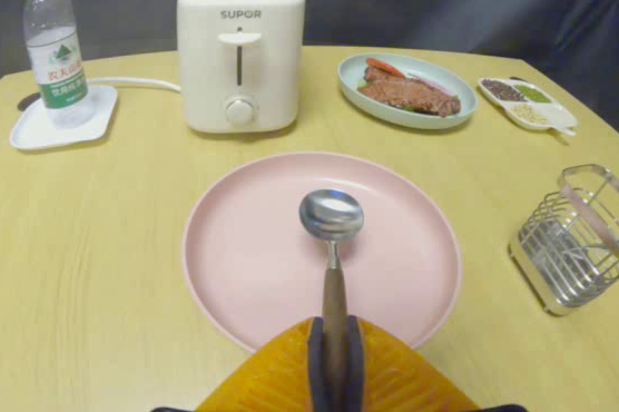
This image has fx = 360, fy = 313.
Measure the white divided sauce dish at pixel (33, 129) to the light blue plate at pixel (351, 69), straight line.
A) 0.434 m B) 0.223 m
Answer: A)
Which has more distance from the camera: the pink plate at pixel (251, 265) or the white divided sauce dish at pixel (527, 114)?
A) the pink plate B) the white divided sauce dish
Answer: B)
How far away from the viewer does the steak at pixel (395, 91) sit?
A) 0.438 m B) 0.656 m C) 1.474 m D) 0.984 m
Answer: A)
